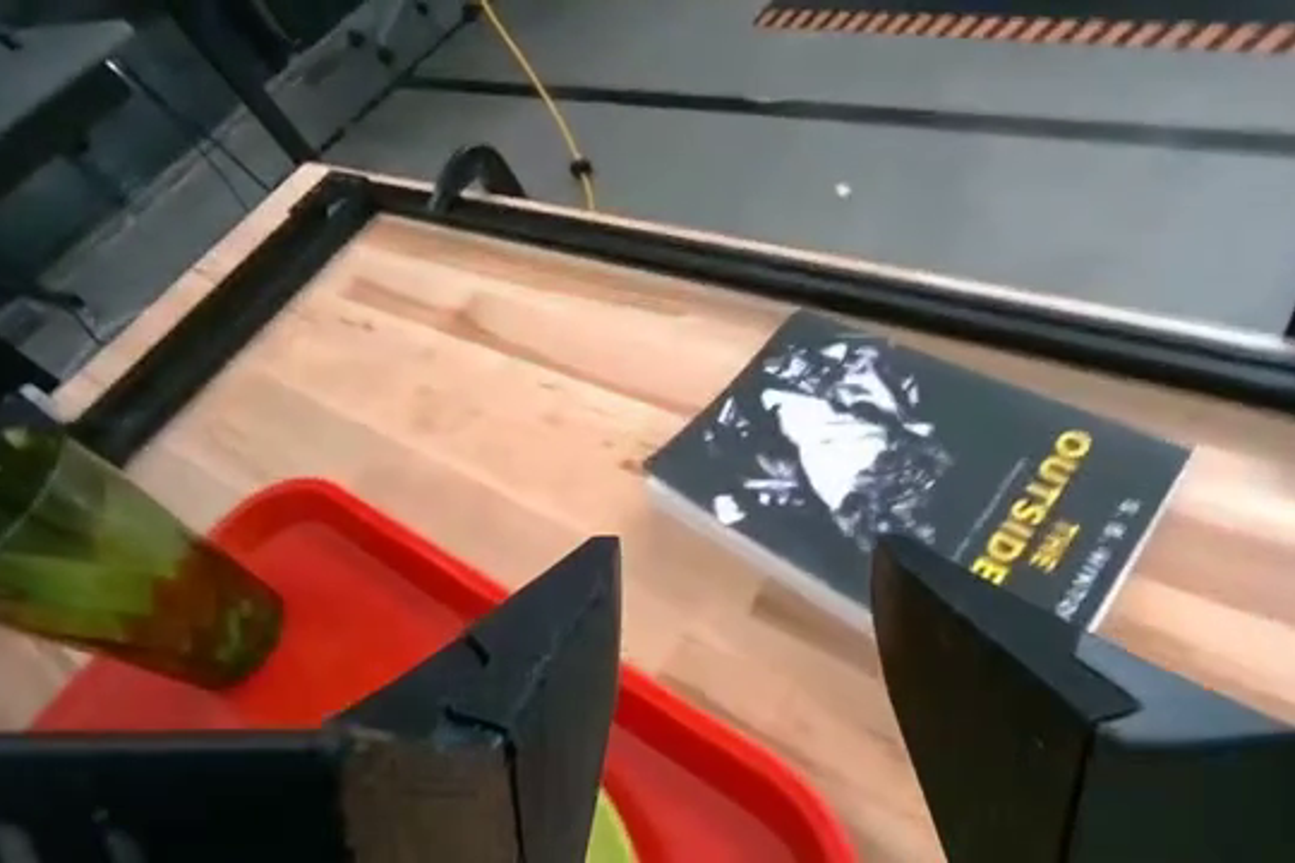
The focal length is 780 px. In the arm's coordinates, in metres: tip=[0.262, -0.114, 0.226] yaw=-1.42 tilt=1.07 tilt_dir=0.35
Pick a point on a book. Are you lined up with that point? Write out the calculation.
Book: pixel (919, 468)
Where the gripper would land if lowered straight down: below the image
Gap right in the image ≈ 0.027 m
Gap up in the image ≈ 0.162 m
Image right, in the arm's axes = (cos(yaw), sin(yaw)) = (cos(-1.42), sin(-1.42)) = (0.150, -0.989)
Image up, in the arm's axes = (-sin(yaw), cos(yaw)) = (0.989, 0.150)
Move = gap right * image right + gap up * image up = 0.027 * (0.150, -0.989) + 0.162 * (0.989, 0.150) = (0.164, -0.002) m
Target = tip + move = (0.262, -0.114) + (0.164, -0.002) = (0.426, -0.116) m
Length of the move = sqrt(0.164^2 + (-0.002)^2) = 0.164 m
Lined up (within 0.02 m)? 0.164 >= 0.02, so no
